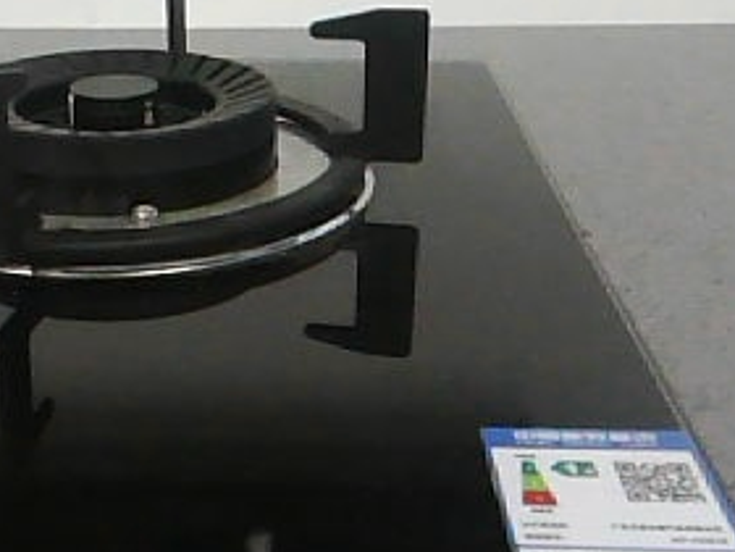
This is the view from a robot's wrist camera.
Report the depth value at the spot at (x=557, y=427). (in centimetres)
It's roughly 29.7 centimetres from the lens.
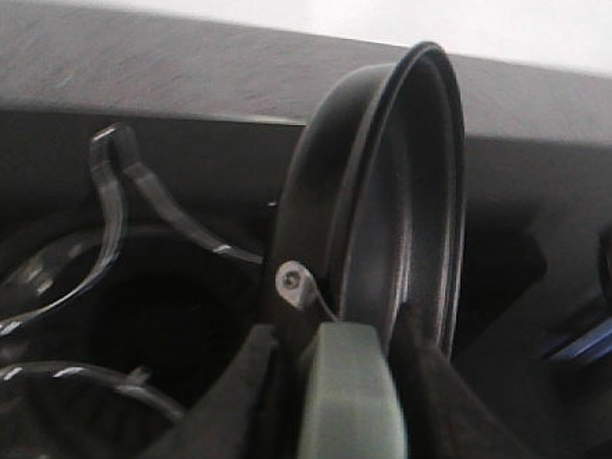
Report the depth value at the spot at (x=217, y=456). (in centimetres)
It's roughly 7.7 centimetres from the lens.
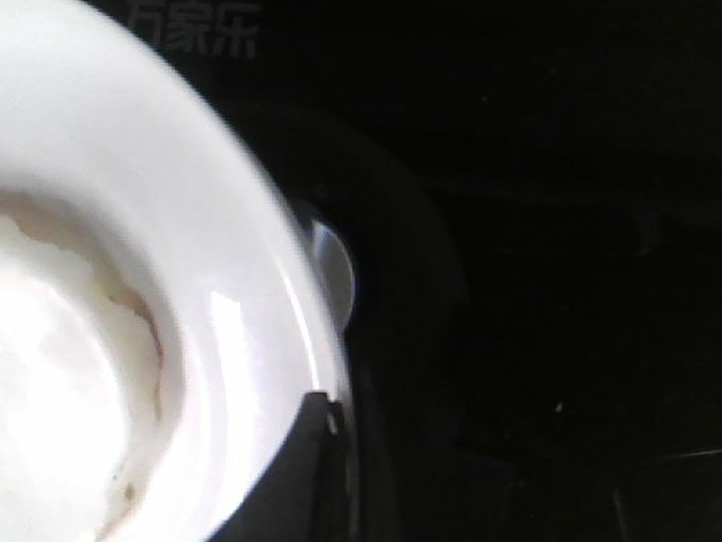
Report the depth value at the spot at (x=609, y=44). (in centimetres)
It's roughly 15.4 centimetres from the lens.
